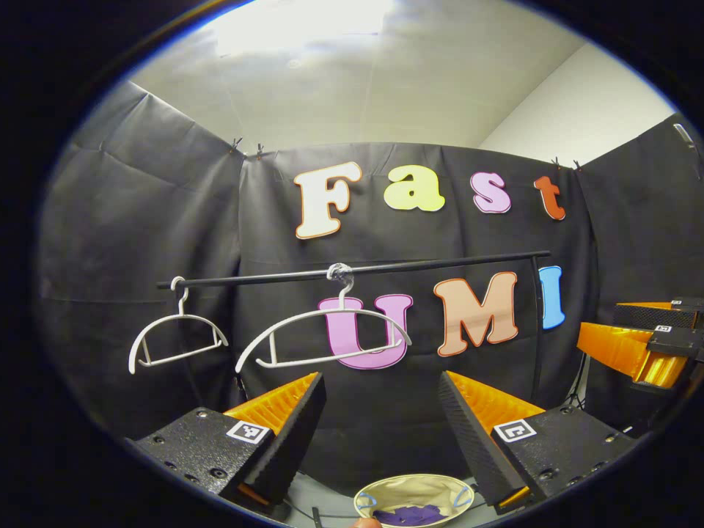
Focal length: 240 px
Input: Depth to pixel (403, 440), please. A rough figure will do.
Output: As far as I can tell, pixel (403, 440) is 59 centimetres from the camera.
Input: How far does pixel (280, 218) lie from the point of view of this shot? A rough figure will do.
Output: The distance from the camera to pixel (280, 218) is 85 centimetres.
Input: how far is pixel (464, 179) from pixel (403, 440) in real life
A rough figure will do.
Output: The direct distance between pixel (403, 440) and pixel (464, 179) works out to 116 centimetres.
